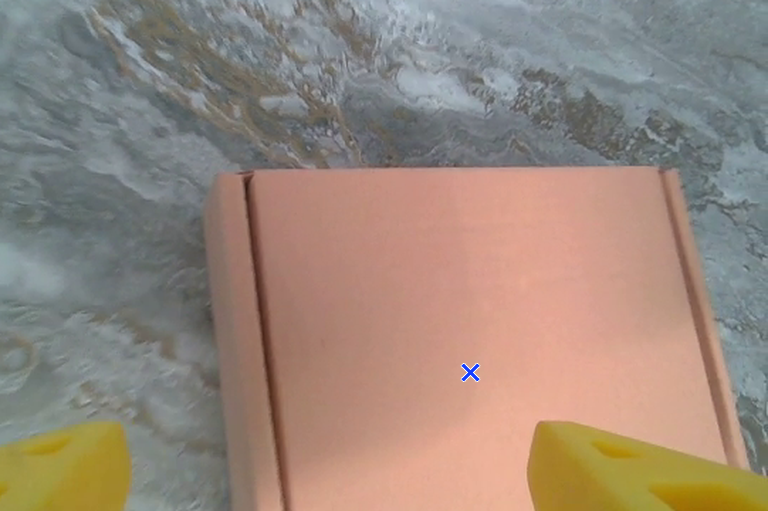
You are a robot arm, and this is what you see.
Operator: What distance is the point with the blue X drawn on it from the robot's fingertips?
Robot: 6.3 centimetres
